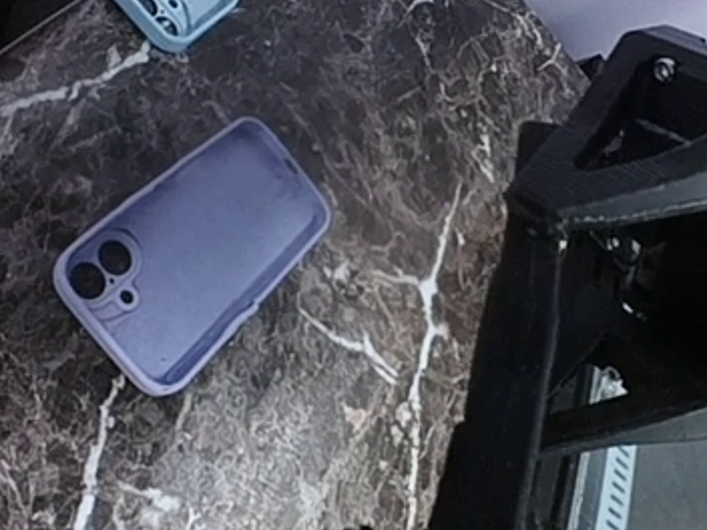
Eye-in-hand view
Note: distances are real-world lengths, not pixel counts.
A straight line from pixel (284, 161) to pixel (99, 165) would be 107mm long.
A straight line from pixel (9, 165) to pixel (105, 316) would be 78mm long.
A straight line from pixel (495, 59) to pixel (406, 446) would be 368mm long.
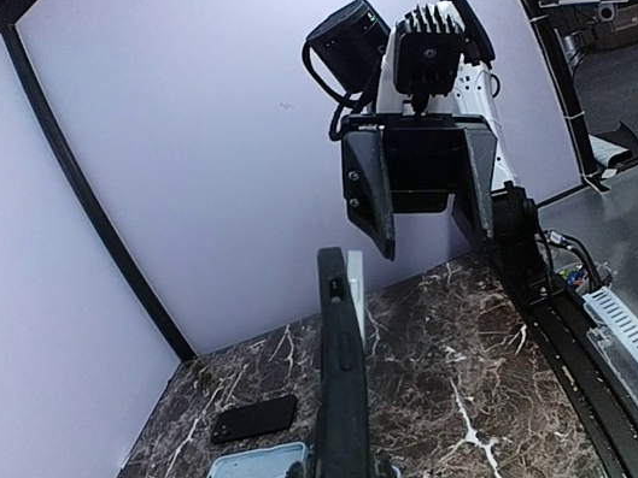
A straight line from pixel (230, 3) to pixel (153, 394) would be 829mm long.
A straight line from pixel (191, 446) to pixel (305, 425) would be 217mm long.
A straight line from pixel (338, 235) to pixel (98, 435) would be 617mm long.
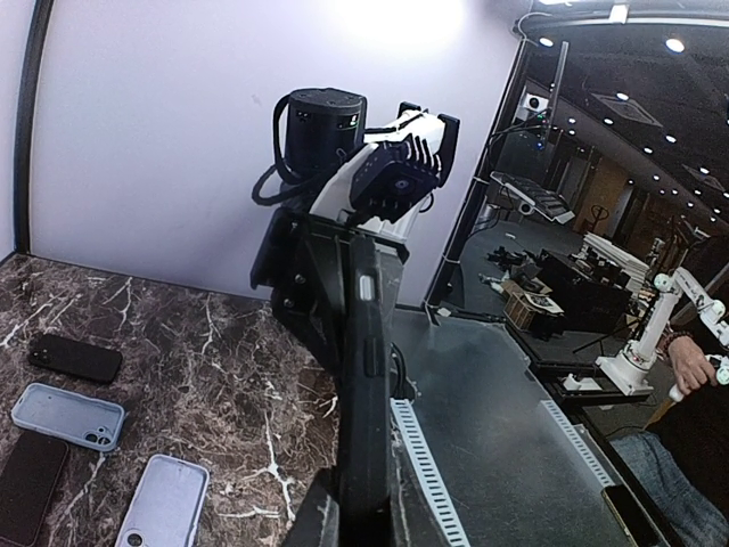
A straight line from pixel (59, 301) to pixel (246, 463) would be 459mm long.
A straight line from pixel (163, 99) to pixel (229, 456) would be 643mm long.
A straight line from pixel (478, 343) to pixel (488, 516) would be 503mm long.
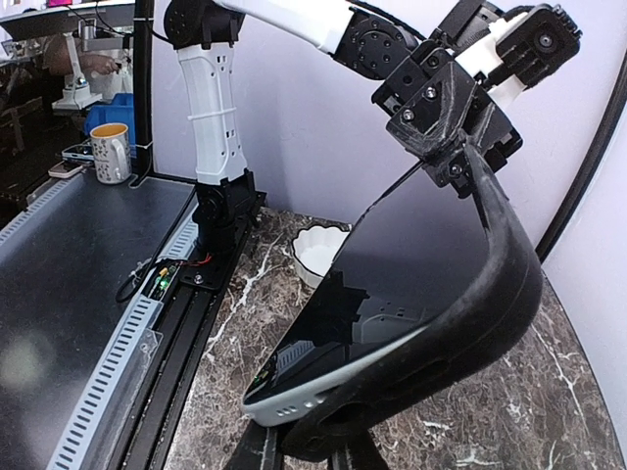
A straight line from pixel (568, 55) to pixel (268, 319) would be 456mm long.
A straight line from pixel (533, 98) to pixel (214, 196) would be 646mm long.
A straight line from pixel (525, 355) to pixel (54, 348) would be 737mm long.
